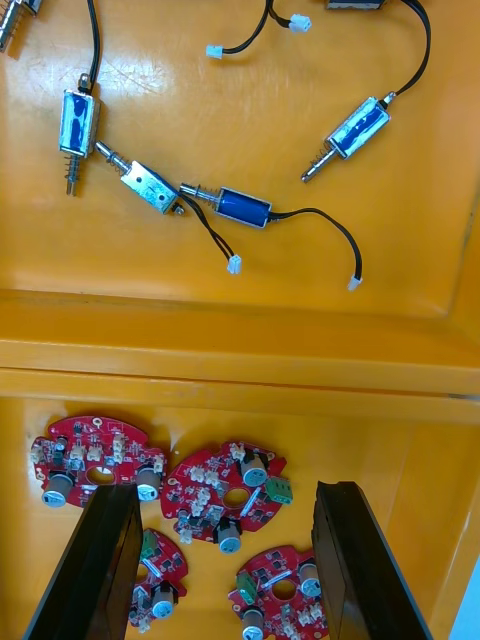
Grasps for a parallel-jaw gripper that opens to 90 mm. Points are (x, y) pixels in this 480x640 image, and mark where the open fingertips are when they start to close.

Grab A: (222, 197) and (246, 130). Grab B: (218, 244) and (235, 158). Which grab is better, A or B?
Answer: B

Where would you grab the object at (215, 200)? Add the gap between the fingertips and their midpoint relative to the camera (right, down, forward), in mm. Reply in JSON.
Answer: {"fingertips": [[218, 235], [231, 168]], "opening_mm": 38, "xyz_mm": [-3, -62, 225]}

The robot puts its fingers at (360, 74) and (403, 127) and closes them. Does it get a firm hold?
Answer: Yes

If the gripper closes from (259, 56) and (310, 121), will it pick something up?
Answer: No

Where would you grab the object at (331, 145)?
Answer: [[322, 112], [365, 165]]

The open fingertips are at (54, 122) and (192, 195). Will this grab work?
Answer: Yes

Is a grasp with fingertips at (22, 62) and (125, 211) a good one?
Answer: No

